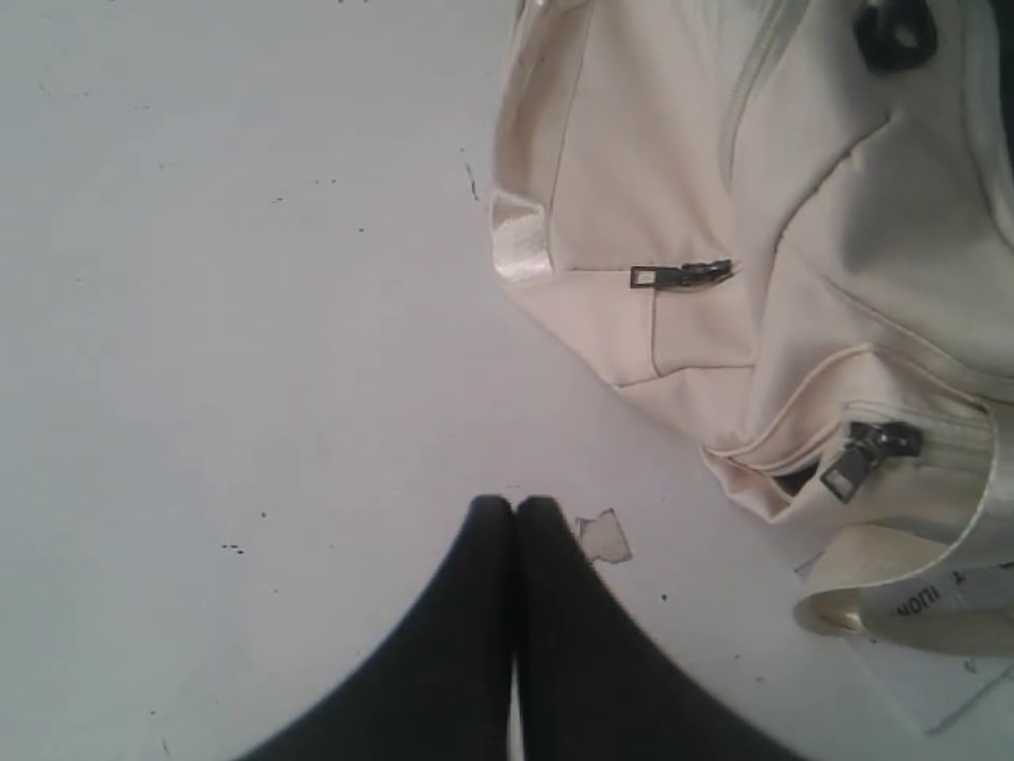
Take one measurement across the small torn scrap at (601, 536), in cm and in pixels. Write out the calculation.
Physical span: about 1.4 cm
Opposite edges: (596, 518), (609, 561)
Span in pixels = sqrt((609 - 596)^2 + (561 - 518)^2) = 45 px
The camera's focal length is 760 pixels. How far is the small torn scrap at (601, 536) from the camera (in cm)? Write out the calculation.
Depth = focal length * physical span / span in pixels = 760 * 1.4 / 45 = 23.6 cm
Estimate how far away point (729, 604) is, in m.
0.251
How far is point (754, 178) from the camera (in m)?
0.198
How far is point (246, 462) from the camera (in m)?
0.271
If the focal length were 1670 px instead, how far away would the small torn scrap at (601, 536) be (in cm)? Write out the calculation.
Depth = focal length * physical span / span in pixels = 1670 * 1.4 / 45 = 52.0 cm
